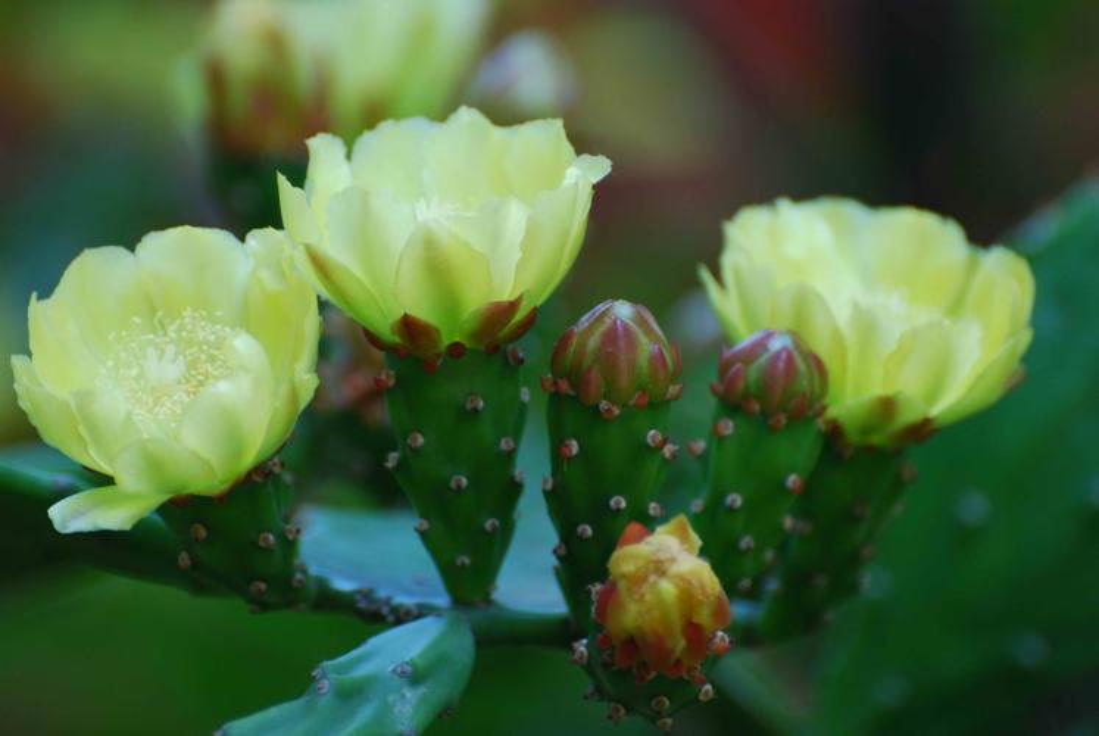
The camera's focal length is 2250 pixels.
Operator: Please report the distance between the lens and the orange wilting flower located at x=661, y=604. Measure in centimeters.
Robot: 38.2 centimeters
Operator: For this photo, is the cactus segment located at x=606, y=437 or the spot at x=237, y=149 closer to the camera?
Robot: the cactus segment located at x=606, y=437
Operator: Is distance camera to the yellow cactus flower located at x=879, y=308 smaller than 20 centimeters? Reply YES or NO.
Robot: NO
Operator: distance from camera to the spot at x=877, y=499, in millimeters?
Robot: 455 millimeters
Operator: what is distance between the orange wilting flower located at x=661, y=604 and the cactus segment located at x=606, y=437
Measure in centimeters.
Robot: 4.0 centimeters
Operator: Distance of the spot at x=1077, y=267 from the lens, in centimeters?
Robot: 54.5 centimeters
